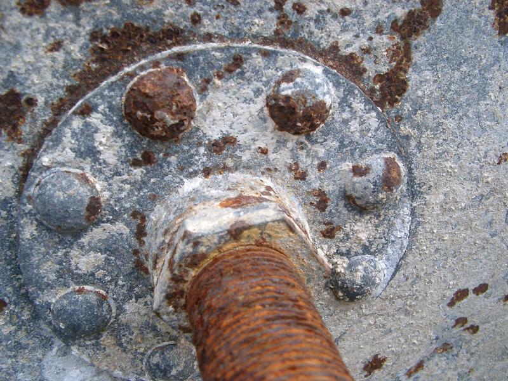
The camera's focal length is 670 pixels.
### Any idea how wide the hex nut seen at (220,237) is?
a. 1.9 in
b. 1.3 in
a

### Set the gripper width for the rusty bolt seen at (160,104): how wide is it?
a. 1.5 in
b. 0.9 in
b

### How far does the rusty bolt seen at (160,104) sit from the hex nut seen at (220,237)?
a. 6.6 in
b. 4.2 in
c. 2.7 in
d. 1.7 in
d

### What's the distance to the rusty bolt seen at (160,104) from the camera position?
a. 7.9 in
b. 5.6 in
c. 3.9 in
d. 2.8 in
a

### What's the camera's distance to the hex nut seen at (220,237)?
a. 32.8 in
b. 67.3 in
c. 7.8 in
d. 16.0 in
c

